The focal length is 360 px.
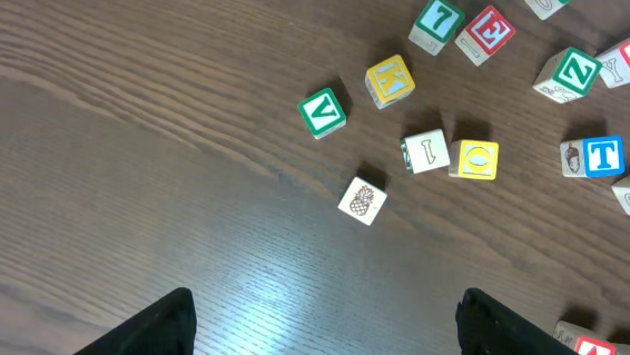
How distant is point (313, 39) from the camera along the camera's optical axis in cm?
32.3

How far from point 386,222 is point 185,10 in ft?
0.87

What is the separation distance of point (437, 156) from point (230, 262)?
0.20 m

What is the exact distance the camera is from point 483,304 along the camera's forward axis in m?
0.08

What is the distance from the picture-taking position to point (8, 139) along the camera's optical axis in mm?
347

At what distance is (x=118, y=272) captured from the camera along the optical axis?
33.9cm

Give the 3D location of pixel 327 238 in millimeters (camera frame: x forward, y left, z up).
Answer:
(324, -12, -55)

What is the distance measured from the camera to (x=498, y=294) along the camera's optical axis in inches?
12.31

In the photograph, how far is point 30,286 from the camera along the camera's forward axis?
1.136ft

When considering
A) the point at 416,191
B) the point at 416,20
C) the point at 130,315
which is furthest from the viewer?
the point at 130,315

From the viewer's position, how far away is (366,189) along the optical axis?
0.29 m

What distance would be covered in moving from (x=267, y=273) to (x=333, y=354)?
0.10m

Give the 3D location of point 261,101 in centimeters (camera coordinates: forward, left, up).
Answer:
(32.7, 4.8, 6.8)

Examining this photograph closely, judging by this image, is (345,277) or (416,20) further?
(345,277)

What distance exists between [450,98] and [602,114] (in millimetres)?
131

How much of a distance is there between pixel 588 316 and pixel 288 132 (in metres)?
0.31

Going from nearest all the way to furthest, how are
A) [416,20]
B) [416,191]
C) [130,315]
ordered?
[416,20] < [416,191] < [130,315]

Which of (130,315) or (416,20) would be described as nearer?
(416,20)

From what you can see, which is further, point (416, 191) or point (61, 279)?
point (61, 279)

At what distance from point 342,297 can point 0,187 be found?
0.34m

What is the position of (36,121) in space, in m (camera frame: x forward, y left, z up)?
(0.344, 0.263, 0.052)

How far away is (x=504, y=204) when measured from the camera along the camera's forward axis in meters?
0.31

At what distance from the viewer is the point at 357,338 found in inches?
12.71
